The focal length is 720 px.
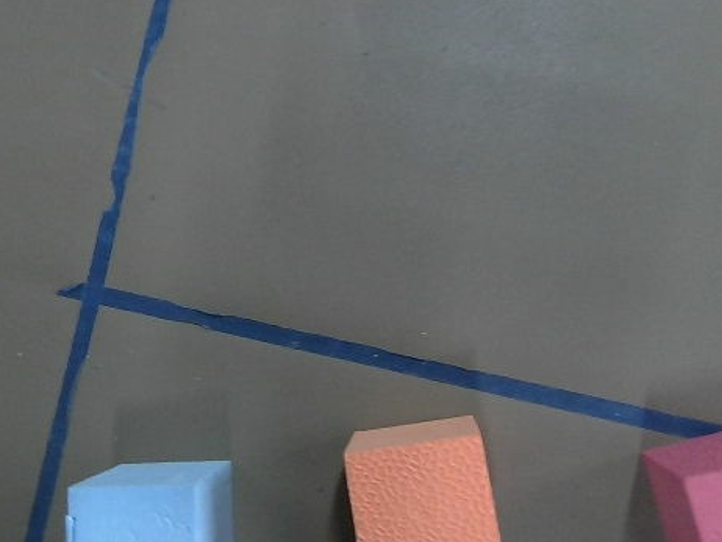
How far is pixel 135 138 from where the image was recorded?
0.386 metres

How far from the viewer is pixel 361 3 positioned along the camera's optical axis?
14.98 inches

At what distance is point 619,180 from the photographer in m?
0.363

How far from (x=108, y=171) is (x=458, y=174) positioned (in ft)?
0.609

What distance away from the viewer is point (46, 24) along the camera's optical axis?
1.297 ft

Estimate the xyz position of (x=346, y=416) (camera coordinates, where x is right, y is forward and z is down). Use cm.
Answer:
(-0.8, 36.6, 7.4)

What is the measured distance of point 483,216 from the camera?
14.48 inches

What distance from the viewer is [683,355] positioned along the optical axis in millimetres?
354

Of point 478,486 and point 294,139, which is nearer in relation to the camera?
point 478,486

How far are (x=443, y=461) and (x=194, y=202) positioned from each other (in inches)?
7.32

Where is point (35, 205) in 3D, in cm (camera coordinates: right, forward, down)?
(-17.6, 38.9, -3.5)

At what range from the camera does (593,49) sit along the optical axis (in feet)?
1.211

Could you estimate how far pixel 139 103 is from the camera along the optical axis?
0.387 m

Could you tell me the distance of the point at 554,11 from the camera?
37.2cm

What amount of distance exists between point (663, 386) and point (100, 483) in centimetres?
26.9

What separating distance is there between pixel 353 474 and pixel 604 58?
24.0cm

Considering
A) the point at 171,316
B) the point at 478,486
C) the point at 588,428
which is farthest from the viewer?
the point at 171,316

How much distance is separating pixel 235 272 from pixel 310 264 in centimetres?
4.0

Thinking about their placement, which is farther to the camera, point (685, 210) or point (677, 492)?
point (685, 210)

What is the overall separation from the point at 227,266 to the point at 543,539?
209 millimetres

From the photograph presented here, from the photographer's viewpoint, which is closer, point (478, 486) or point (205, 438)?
point (478, 486)

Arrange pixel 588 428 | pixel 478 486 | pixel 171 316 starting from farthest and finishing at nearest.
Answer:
1. pixel 171 316
2. pixel 588 428
3. pixel 478 486

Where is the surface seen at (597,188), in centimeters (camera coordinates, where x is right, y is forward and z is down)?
(11.9, 36.4, -4.2)
